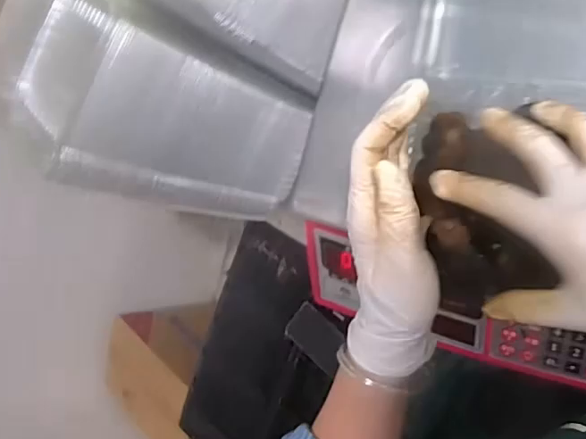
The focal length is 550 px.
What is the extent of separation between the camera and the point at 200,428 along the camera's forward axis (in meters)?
0.980

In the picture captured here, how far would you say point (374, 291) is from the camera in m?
0.279

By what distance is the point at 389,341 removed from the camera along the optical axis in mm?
287

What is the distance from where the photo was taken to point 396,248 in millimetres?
263

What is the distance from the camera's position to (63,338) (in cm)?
110.7

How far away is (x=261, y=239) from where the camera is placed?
930mm

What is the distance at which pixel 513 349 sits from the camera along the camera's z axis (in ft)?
1.284
